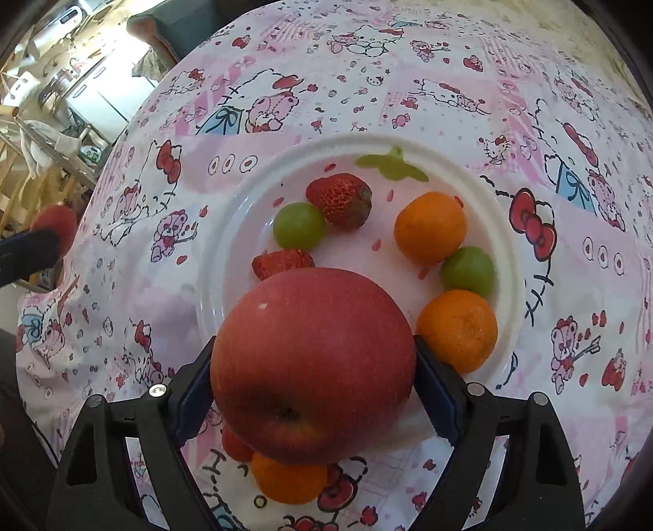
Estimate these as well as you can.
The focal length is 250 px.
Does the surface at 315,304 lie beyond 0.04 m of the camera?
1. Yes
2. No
1

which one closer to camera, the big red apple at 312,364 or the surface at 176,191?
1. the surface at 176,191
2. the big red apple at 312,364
2

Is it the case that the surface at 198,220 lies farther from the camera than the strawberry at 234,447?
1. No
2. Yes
2

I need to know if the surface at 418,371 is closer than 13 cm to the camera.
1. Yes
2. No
1

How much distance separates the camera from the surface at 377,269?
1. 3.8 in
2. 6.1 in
2

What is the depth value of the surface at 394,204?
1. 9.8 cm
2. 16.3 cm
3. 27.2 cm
2

